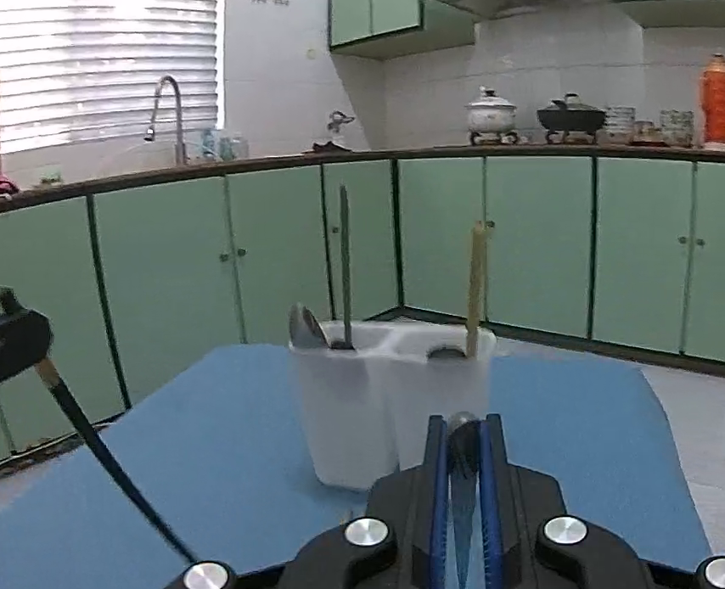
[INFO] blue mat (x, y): (208, 483)
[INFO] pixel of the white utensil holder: (378, 398)
